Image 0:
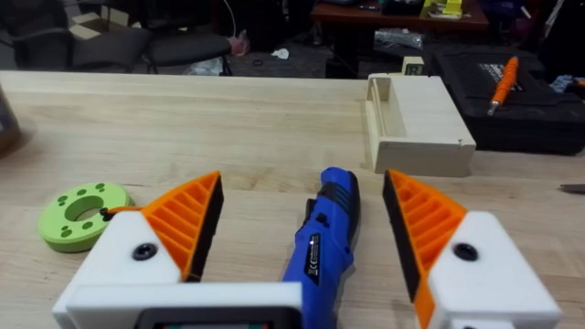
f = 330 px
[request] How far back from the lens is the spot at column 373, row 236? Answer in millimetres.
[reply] 352
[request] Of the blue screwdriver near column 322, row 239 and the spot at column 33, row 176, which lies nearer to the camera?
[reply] blue screwdriver near column 322, row 239
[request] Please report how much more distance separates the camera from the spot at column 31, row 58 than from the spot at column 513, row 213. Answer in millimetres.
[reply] 1106
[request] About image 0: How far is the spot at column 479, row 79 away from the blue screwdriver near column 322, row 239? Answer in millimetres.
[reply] 372
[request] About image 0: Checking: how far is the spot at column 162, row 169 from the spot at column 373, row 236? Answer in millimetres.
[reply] 281
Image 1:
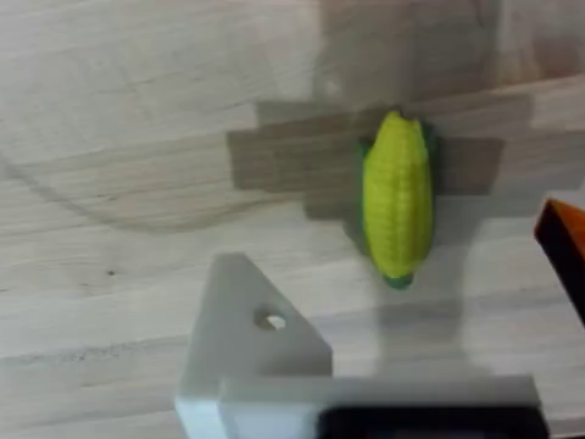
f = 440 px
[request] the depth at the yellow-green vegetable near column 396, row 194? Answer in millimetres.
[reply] 176
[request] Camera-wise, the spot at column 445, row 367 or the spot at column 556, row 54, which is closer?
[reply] spot at column 556, row 54
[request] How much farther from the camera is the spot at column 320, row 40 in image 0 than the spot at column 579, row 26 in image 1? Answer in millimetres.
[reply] 3063
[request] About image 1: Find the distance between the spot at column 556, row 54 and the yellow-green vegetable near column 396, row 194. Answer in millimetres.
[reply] 95
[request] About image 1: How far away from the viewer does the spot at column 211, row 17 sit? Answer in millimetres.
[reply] 183
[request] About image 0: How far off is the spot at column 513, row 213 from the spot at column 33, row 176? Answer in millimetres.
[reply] 587
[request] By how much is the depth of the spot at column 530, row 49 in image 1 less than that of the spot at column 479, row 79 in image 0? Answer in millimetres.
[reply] 315
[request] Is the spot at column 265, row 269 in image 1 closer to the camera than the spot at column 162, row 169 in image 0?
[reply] yes
